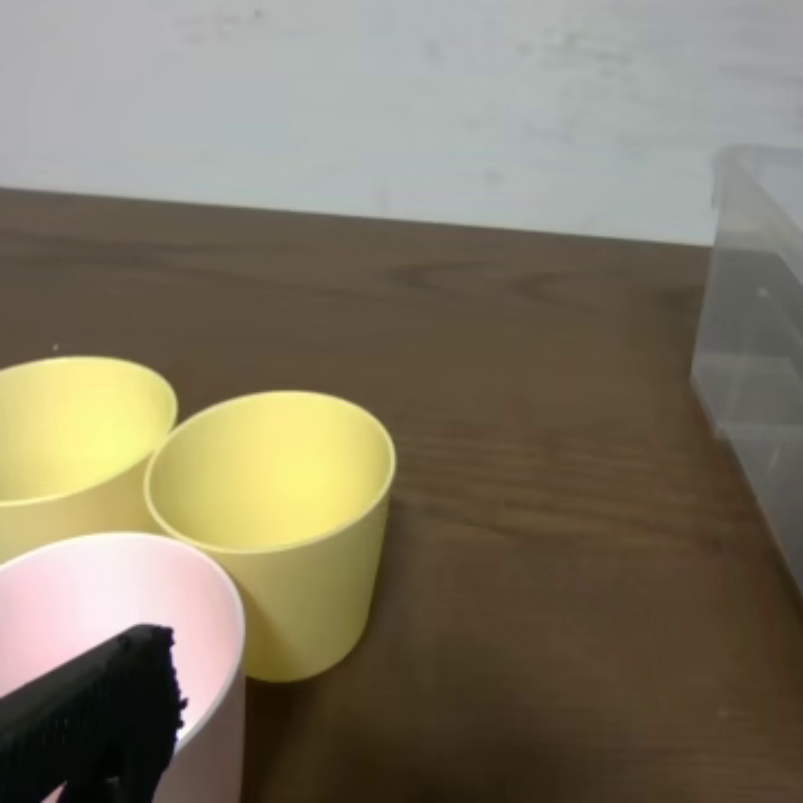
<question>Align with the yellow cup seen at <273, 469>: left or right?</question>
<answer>Left.</answer>
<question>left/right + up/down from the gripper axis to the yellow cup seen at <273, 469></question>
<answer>8.9 cm left; 7.1 cm down.</answer>
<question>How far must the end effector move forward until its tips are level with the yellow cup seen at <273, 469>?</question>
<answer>16.4 cm.</answer>
